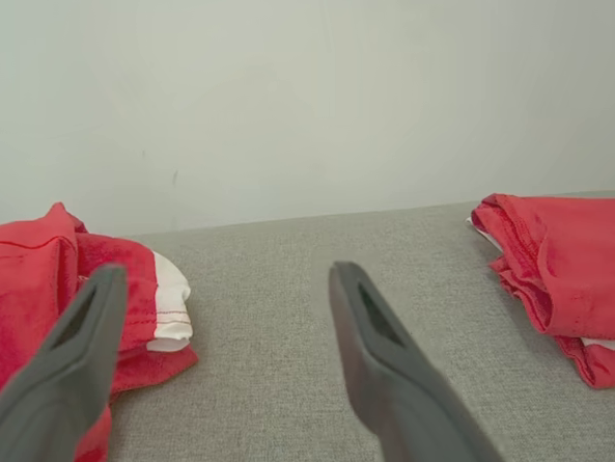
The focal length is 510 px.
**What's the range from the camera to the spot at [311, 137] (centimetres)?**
Around 63.0 centimetres

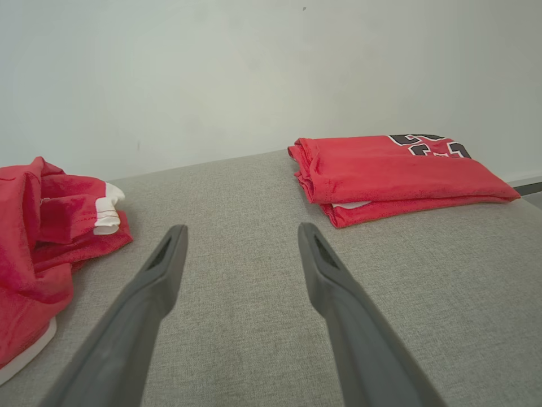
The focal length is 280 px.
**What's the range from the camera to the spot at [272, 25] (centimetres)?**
Around 54.8 centimetres

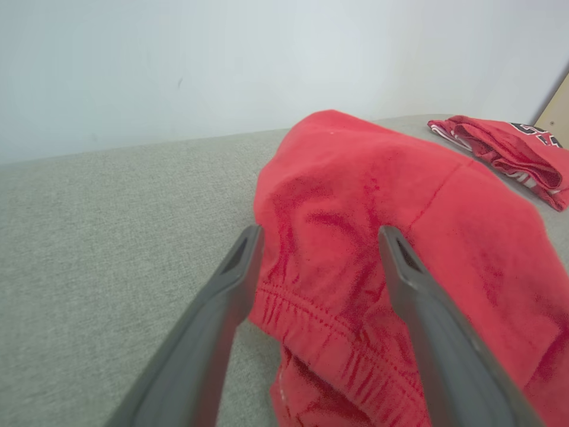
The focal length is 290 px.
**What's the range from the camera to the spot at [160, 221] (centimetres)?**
Around 20.2 centimetres

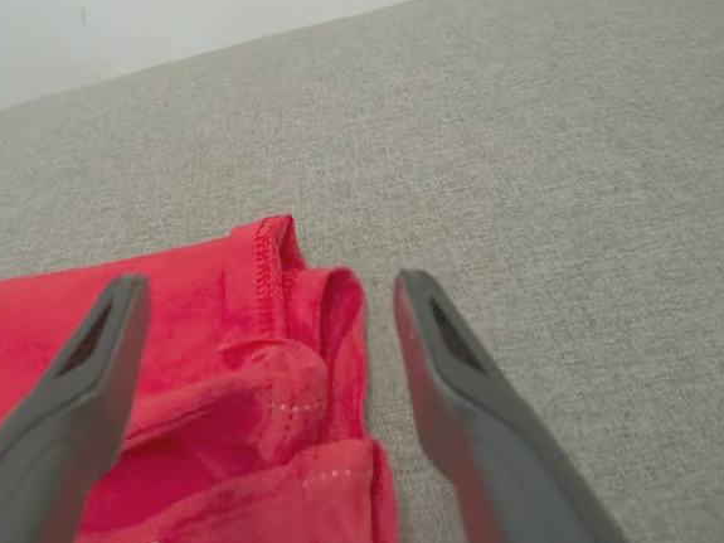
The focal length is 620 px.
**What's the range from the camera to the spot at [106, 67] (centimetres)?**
Around 57.7 centimetres

